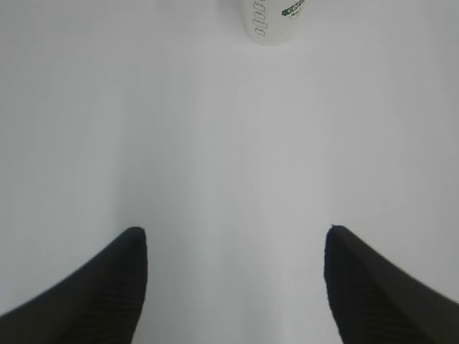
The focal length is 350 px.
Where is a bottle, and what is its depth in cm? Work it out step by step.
Pixel: (271, 19)
Opposite edges: (245, 22), (297, 22)
Size in the image = 297 - 245 = 52 px
True size ≈ 5.7 cm
Depth = focal length × true size / size in the image = 350 × 5.7 / 52 = 38.4 cm
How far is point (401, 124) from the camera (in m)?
0.359
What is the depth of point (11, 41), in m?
0.417
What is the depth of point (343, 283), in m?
0.101
